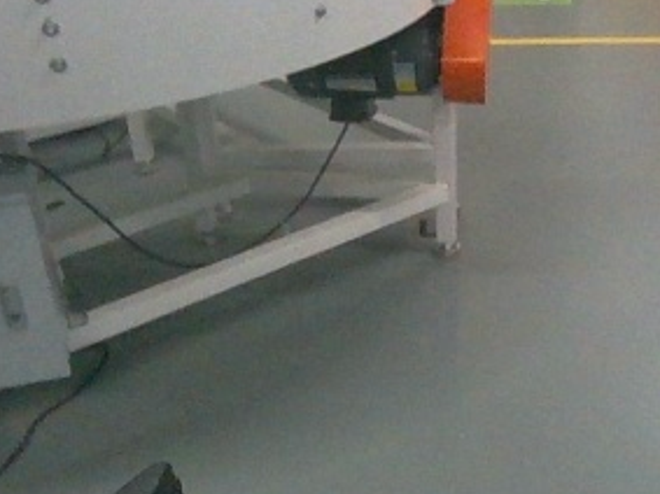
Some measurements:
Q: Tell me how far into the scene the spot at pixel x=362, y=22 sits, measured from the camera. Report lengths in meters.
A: The camera is 1.521 m from the spot at pixel x=362, y=22.
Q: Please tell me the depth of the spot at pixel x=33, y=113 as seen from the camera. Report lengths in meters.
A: I'd say 1.295 m.
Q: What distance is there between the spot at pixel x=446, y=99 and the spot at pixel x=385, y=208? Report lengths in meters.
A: Estimated: 0.297 m.
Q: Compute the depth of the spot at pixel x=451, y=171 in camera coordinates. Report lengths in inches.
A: Roughly 80.7 in.
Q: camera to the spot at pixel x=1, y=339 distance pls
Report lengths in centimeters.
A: Looks like 151.6 cm.
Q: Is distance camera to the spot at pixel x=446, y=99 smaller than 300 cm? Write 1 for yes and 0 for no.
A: 1
